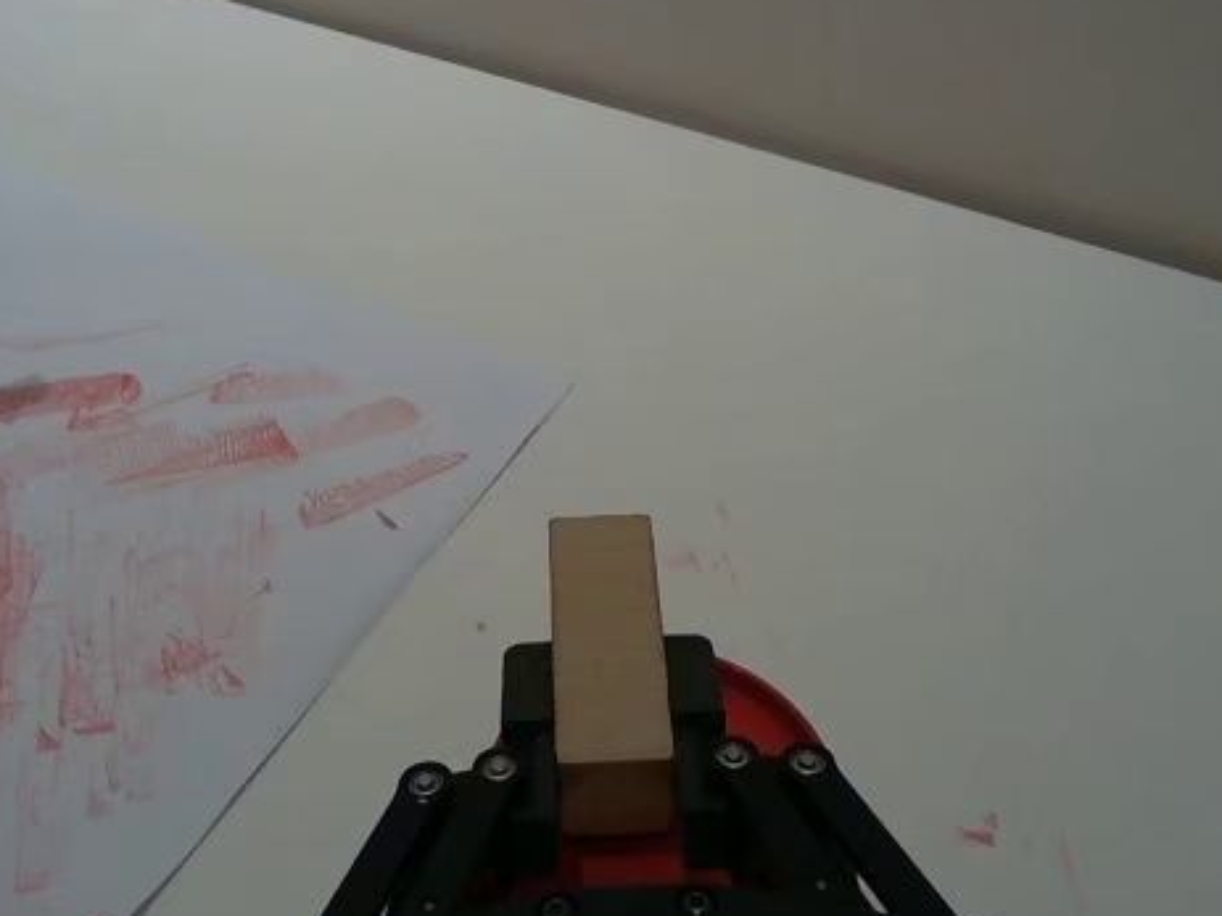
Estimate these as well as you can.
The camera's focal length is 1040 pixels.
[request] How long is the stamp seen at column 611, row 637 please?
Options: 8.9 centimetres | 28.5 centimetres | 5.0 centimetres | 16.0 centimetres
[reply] 5.0 centimetres
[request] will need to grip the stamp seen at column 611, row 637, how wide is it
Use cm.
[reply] 1.7 centimetres.
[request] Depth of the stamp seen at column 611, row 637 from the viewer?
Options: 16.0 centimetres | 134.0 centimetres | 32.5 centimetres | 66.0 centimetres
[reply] 16.0 centimetres
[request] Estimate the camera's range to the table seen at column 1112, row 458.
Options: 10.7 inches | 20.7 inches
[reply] 10.7 inches
